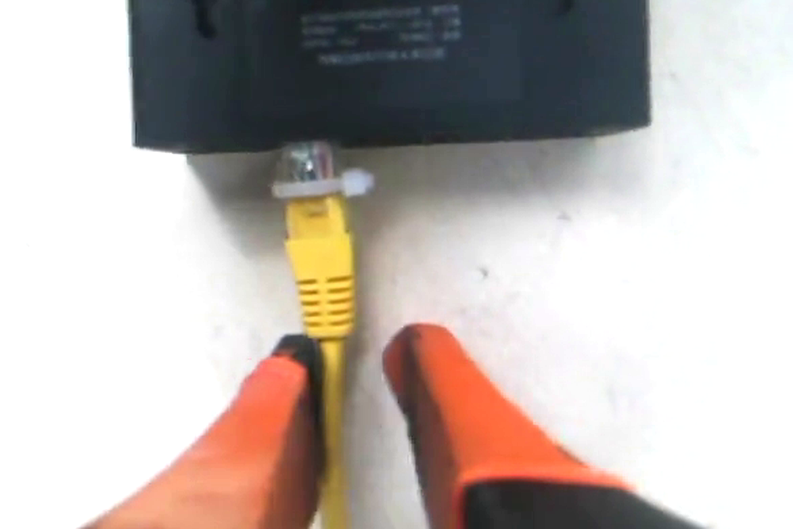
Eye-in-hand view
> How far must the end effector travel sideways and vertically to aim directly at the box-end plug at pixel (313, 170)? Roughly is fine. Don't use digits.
One centimetre left / four centimetres up.
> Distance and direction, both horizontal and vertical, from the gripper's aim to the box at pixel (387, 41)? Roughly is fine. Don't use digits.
Zero centimetres right / six centimetres up.
